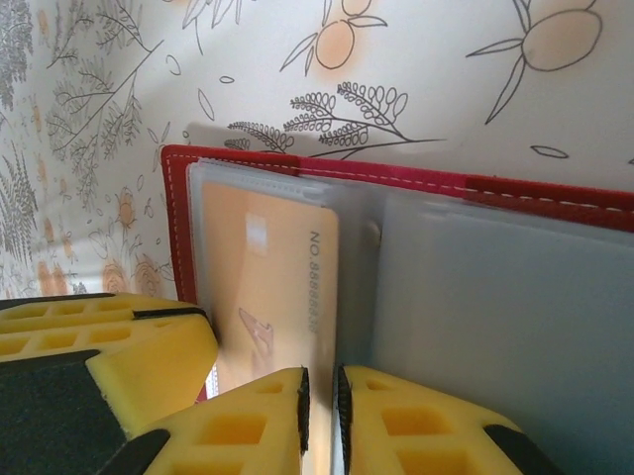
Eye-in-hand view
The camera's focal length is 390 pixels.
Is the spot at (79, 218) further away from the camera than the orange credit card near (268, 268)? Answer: yes
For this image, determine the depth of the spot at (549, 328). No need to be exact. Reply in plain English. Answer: Roughly 6 cm.
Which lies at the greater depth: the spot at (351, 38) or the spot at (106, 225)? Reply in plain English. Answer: the spot at (106, 225)
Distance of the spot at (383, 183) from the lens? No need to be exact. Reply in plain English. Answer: Its depth is about 8 cm.
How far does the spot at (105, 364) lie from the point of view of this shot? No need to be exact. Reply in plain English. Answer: I'd estimate 9 cm.
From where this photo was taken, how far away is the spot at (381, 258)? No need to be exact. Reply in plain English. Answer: Estimated at 8 cm.
